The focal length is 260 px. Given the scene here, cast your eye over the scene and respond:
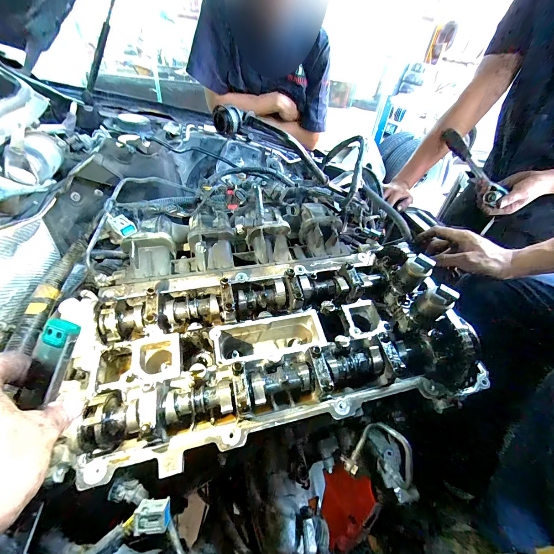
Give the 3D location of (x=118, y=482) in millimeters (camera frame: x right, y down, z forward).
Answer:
(-160, 207, 261)

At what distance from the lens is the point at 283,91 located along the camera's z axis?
868mm

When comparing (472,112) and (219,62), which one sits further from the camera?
(219,62)

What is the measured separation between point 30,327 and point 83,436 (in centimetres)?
19.0

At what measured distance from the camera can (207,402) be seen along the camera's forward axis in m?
0.29

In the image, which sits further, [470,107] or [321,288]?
[470,107]

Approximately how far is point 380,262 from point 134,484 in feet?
1.41

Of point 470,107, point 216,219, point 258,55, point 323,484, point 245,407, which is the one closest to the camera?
point 245,407

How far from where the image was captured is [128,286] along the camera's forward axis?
0.37 meters

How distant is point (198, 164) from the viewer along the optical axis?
0.74 metres

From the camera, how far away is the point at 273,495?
19.08 inches

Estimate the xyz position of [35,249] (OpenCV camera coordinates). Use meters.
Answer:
(-0.420, -0.048, 0.449)

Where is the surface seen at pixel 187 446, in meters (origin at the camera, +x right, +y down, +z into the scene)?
(-0.093, 0.177, 0.269)

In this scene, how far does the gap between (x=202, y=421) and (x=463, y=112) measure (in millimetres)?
861

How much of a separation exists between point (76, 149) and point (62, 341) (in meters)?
0.58

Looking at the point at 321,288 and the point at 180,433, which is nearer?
the point at 180,433

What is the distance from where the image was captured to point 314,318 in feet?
1.22

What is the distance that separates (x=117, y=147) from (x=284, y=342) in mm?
496

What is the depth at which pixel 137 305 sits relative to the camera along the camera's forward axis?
36.7 cm

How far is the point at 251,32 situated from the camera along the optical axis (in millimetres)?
1021

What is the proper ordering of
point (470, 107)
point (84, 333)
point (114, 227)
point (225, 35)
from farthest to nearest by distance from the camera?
point (225, 35) > point (470, 107) > point (114, 227) > point (84, 333)

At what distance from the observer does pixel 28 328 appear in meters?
0.34

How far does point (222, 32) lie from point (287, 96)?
0.839ft
